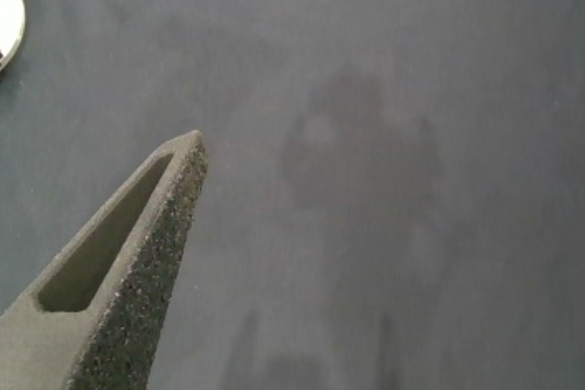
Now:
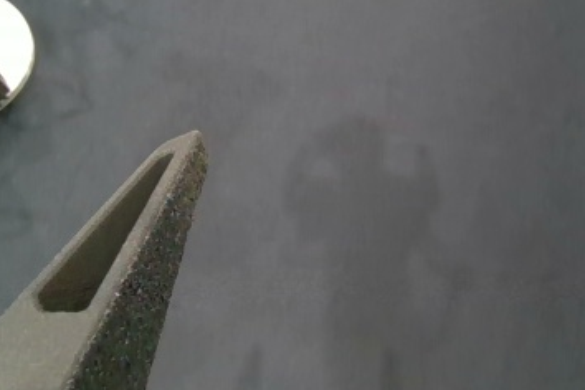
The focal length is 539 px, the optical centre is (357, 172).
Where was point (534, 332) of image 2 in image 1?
[540, 316]
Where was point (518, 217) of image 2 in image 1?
[527, 197]
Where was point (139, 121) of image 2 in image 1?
[134, 91]
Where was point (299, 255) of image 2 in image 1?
[301, 234]
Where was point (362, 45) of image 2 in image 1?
[369, 13]
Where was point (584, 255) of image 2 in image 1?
out of view
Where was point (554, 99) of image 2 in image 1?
[569, 74]
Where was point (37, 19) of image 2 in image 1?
out of view
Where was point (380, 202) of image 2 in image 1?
[386, 180]
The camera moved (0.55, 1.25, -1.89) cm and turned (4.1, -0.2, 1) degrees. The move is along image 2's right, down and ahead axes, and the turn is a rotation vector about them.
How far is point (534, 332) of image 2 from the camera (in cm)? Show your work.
Same point in image 1: (540, 316)
Lens distortion: small
With the camera's turn undone = (540, 316) rotated by (-4.1, 0.2, -1) degrees = (549, 355)
Parallax in y = 355 - 332 = 23 px
Pixels from centre = 355 - 172 = 183 px
Depth = (focal length × move down - pixels from centre × move ahead) / parallax = (539 × 1.25 - 183 × (-1.89)) / 23 = (673.75 - (-345.87)) / 23 = 1019.62 / 23 = 44.3 cm
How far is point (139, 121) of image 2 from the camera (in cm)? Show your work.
Same point in image 1: (134, 91)
Lens distortion: small
With the camera's turn undone = (134, 91) rotated by (-4.1, 0.2, -1) degrees = (137, 134)
Parallax in y = 134 - 121 = 13 px
Pixels from centre = 134 - 172 = -38 px
Depth = (focal length × move down - pixels from centre × move ahead) / parallax = (539 × 1.25 - (-38) × (-1.89)) / 13 = (673.75 - 71.82) / 13 = 601.93 / 13 = 46.3 cm
